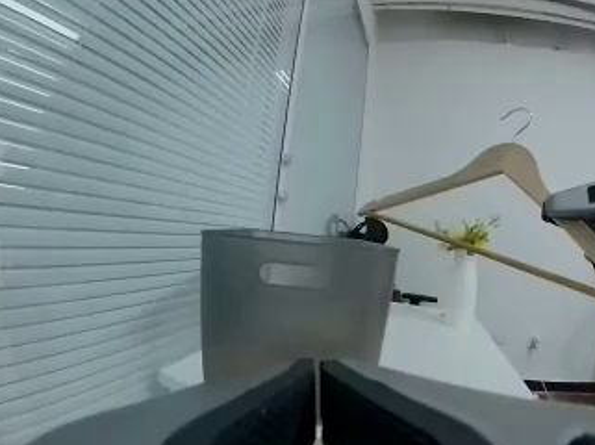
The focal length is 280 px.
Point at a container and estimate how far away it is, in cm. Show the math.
Position in the image: (290, 306)
Edge pixels: (201, 305), (390, 305)
Size in the image = 390 - 201 = 189 px
Real size ≈ 23.3 cm
Depth = focal length * real size / size in the image = 280 * 23.3 / 189 = 34.5 cm
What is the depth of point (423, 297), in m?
1.802
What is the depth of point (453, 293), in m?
0.780
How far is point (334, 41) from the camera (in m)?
1.107
